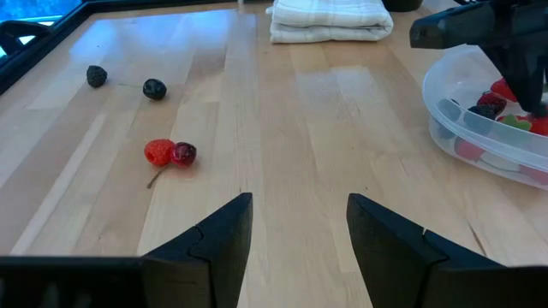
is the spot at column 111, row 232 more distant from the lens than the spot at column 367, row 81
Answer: no
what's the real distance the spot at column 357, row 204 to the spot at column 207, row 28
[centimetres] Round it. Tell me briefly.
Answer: Close to 47 centimetres.
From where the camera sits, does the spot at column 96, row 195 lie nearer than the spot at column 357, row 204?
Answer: no
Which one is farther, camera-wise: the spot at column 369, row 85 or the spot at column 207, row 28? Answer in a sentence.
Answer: The spot at column 207, row 28 is further.
